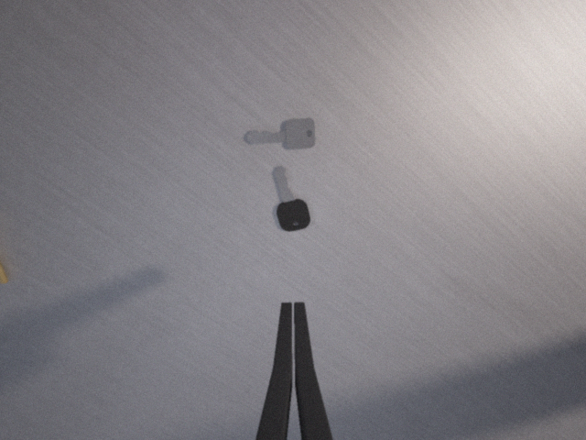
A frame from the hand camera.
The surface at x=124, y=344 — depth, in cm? 25.1 cm
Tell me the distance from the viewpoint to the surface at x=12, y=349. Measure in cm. 26.0 cm
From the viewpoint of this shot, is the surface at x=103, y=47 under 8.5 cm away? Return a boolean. False
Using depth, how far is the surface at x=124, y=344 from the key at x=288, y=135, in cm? 23.7 cm
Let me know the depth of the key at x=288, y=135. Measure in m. 0.176 m
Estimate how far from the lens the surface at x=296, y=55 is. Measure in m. 0.162 m
